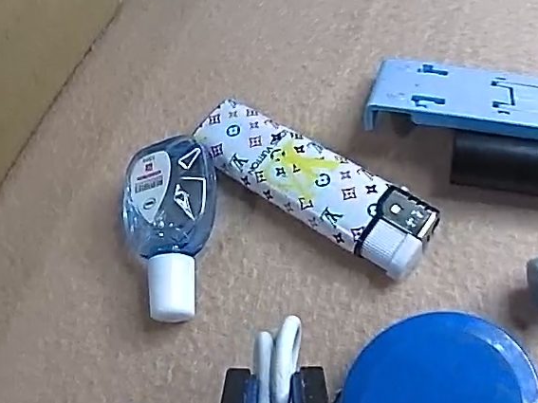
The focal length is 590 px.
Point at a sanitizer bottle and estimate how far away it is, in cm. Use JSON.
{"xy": [167, 221], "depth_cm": 16.7}
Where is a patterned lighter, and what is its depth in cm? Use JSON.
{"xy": [319, 183], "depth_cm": 16.7}
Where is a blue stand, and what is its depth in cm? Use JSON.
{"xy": [499, 102], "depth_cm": 16.2}
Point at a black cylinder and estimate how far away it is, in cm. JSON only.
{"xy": [537, 174], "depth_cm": 15.3}
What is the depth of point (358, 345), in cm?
15.4
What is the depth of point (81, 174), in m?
0.202
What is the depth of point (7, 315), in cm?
18.2
